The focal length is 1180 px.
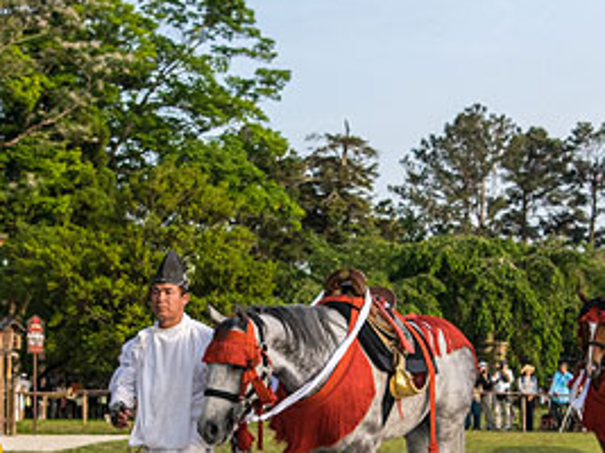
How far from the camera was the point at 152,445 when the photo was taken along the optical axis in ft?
24.3

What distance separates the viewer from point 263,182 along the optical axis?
38905 mm

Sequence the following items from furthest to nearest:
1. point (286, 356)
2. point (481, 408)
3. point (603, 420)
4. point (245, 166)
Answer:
point (245, 166)
point (481, 408)
point (603, 420)
point (286, 356)

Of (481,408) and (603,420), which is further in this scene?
(481,408)

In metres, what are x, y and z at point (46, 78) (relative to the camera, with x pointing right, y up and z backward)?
(-7.15, 4.10, -34.29)

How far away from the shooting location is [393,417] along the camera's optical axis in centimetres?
853

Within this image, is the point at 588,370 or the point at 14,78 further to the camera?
the point at 14,78

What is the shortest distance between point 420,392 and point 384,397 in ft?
2.13

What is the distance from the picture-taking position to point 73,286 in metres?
30.3

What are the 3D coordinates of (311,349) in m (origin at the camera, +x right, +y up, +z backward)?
(0.06, -0.81, -7.76)

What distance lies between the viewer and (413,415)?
8.85 meters

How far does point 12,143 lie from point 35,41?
341 cm

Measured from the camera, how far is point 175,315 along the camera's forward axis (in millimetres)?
7665

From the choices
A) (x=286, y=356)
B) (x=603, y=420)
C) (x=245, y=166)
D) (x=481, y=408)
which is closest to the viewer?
(x=286, y=356)

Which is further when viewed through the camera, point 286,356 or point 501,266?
point 501,266

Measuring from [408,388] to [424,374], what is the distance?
0.51 m

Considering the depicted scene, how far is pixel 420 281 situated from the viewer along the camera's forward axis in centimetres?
3409

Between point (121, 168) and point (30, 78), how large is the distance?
6.55m

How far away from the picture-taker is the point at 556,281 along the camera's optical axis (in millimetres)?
34503

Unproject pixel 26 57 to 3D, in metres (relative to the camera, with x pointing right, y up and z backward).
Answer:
(-7.46, 4.51, -33.22)

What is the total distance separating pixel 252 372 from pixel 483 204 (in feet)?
188

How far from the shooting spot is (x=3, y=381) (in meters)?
24.3

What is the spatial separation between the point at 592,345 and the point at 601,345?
96 mm
